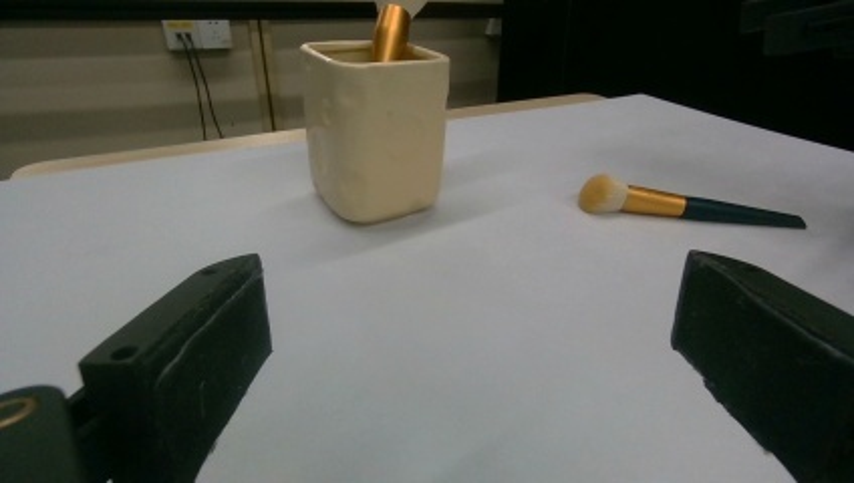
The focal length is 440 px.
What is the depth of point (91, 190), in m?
0.333
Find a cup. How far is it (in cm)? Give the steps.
Position in the image: (377, 131)
Edges: (375, 64), (384, 220)
Size in pixels = sqrt((384 - 375)**2 + (220 - 64)**2) = 156 px
Physical size ~ 10.5 cm
Depth = focal length * physical size / size in pixels = 440 * 10.5 / 156 = 29.6 cm
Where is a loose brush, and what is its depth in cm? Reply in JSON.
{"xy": [687, 208], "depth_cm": 33.5}
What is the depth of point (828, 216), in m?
0.361
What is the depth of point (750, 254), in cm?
30.5
